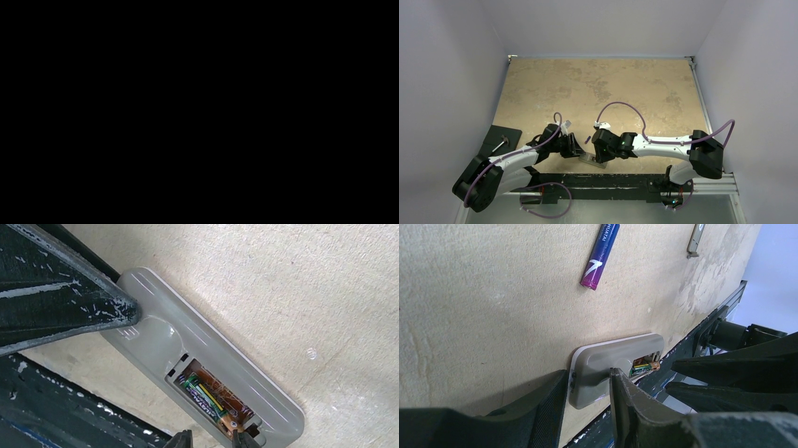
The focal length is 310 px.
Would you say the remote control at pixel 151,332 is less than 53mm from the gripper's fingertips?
nope
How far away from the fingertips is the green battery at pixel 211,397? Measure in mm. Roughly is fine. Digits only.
33
